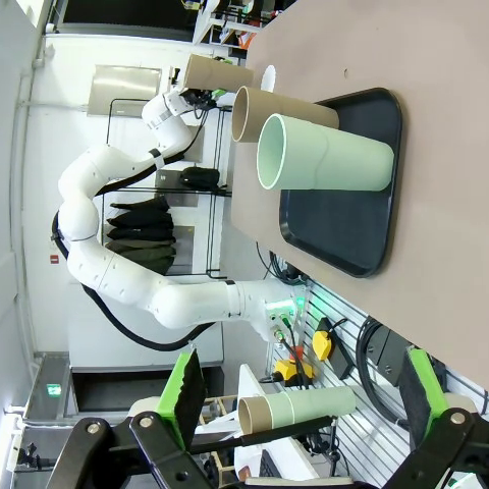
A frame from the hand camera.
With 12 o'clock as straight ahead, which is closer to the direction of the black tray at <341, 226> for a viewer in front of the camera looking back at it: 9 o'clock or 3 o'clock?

9 o'clock

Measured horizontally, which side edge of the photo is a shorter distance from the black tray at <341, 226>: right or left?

right

